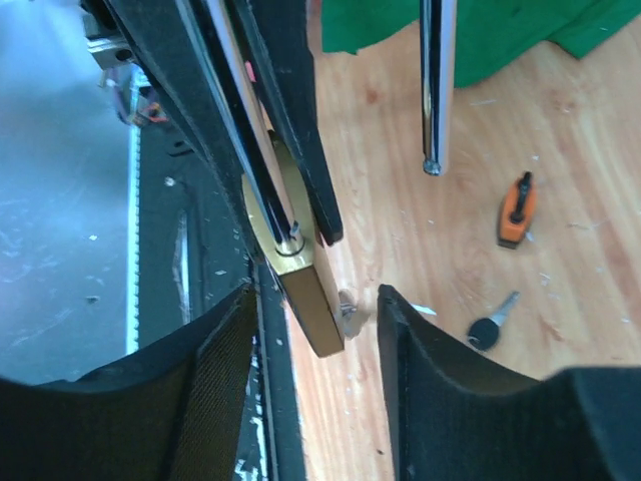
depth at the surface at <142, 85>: 51.2 cm
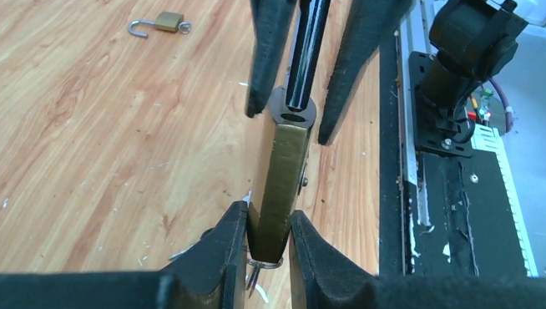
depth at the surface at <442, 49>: 41.7 cm
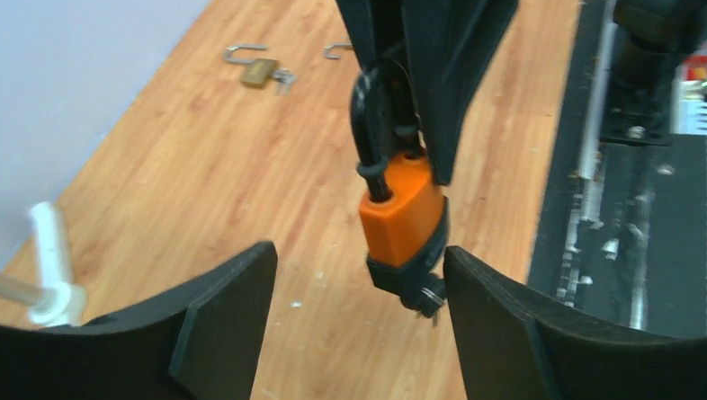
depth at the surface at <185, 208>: 54.8 cm
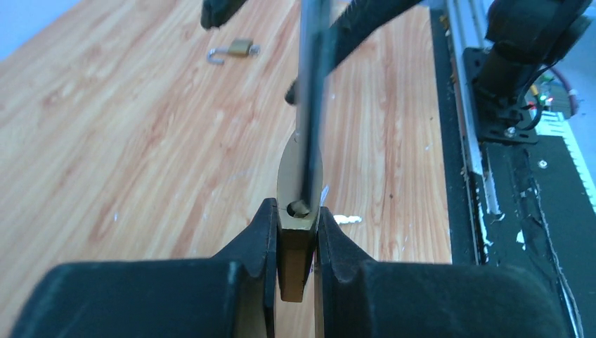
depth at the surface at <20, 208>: 33.4 cm
